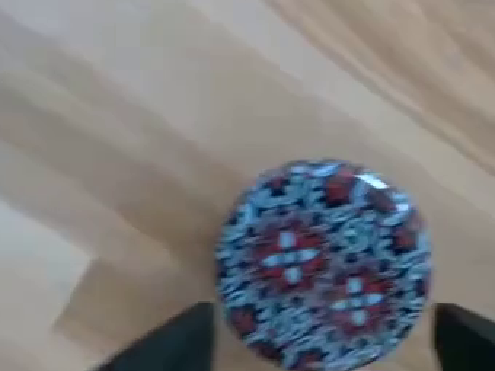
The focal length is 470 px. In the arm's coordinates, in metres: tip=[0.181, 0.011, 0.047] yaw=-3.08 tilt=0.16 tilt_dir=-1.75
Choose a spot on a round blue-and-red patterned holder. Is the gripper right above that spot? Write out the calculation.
Round blue-and-red patterned holder: pixel (323, 265)
Spot straight below the gripper: (332, 311)
Gap right in the image ≈ -0.002 m
Gap up in the image ≈ 0.012 m
Image right, in the arm's axes = (cos(yaw), sin(yaw)) = (cos(-3.08), sin(-3.08)) = (-0.998, -0.062)
Image up, in the arm's axes = (-sin(yaw), cos(yaw)) = (0.062, -0.998)
Move = gap right × image right + gap up × image up = -0.002 × (-0.998, -0.062) + 0.012 × (0.062, -0.998) = (0.003, -0.012) m
Goal = tip + move = (0.181, 0.011) + (0.003, -0.012) = (0.184, -0.001) m
Length of the move = √(0.003² + (-0.012)²) = 0.012 m
Lined up (within 0.02 m)? 0.012 < 0.02, so yes
